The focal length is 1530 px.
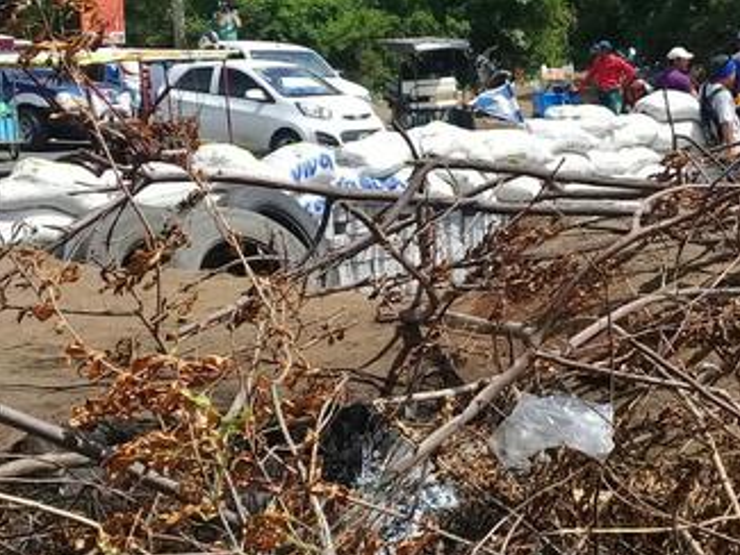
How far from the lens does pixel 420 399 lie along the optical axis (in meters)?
4.49

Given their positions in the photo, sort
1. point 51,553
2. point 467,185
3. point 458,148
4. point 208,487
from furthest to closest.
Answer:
point 458,148 → point 467,185 → point 51,553 → point 208,487

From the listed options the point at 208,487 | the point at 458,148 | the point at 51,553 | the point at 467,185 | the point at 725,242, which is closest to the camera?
the point at 208,487

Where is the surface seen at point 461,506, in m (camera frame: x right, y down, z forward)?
(0.27, 0.69, 4.60)

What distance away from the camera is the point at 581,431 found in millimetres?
4049

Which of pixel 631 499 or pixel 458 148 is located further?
pixel 458 148

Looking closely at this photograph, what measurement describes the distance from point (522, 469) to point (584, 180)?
149cm

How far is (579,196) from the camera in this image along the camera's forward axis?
5.72m

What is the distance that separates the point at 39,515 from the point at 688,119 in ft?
36.7

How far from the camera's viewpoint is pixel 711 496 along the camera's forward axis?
4.08 meters

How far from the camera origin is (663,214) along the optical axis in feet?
17.0

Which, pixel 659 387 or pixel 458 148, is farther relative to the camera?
pixel 458 148

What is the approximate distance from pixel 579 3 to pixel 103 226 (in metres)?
26.0

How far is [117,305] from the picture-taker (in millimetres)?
7908

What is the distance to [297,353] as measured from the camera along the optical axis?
416 centimetres

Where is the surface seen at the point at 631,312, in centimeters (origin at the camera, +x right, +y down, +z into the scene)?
(79, 11, 456)

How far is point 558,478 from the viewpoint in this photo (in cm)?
420

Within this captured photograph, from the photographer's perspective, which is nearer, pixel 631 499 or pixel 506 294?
pixel 631 499

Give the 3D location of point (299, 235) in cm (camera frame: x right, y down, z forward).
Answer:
(-39, -24, 860)

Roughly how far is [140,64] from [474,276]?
708 centimetres

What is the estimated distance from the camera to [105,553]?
3266 millimetres

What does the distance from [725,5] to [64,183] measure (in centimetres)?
1983

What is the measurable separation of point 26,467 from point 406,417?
55.0 inches
